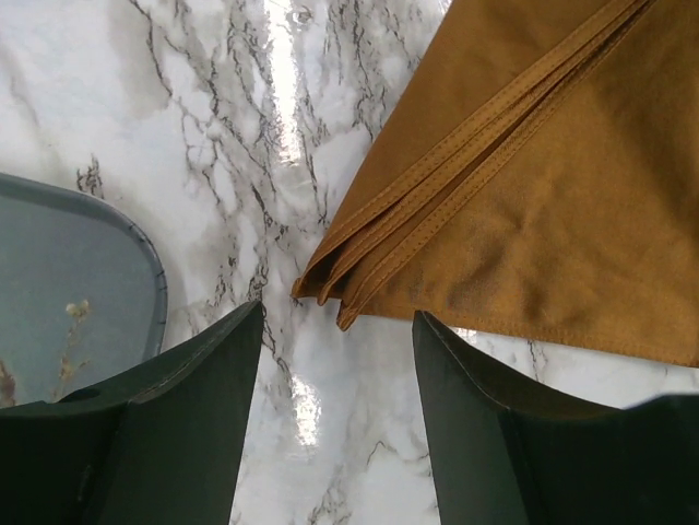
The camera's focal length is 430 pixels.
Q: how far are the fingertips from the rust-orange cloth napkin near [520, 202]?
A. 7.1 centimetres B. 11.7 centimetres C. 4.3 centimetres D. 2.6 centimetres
B
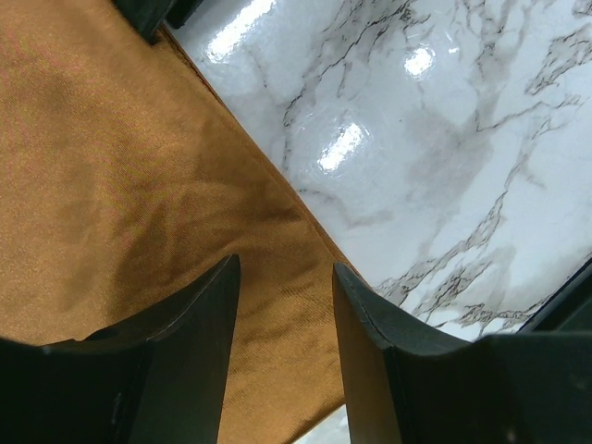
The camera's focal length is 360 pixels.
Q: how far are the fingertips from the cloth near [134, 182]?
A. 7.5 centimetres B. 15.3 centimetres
A
